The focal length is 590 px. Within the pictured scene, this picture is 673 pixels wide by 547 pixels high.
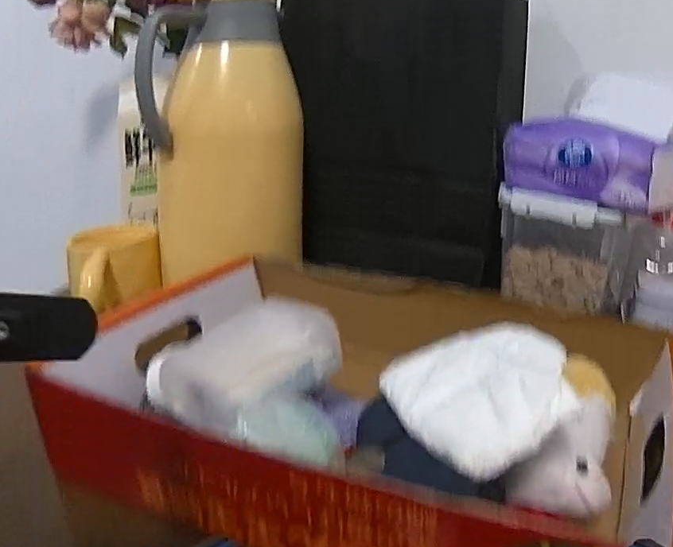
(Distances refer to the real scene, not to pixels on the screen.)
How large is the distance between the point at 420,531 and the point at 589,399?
0.140 metres

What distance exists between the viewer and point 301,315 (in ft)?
1.103

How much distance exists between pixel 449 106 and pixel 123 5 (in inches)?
16.83

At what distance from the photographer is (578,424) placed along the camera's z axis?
263mm

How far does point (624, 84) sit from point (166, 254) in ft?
1.508

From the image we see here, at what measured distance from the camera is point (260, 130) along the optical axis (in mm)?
504

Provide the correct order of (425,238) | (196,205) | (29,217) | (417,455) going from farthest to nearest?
(29,217)
(425,238)
(196,205)
(417,455)

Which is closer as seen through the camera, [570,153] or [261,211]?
[570,153]

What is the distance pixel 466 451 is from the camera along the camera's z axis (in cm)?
22.1

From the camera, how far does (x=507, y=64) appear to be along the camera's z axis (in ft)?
1.666

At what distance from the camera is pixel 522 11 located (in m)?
0.537

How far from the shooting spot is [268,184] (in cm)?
52.1

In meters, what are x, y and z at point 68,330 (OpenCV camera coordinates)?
(-0.079, 0.013, 0.161)

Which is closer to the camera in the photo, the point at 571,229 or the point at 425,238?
the point at 571,229

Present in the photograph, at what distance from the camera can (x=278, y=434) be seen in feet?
0.842

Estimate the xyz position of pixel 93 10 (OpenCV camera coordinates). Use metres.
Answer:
(-0.277, -0.304, 0.578)

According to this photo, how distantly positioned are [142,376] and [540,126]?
384mm

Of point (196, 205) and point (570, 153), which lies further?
point (196, 205)

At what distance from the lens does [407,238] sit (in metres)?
0.583

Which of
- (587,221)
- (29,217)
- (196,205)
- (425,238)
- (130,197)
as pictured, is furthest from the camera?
(29,217)

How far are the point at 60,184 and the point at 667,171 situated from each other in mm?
950

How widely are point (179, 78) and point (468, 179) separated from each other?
28.0cm

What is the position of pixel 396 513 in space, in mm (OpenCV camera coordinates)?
(20, 83, 193)
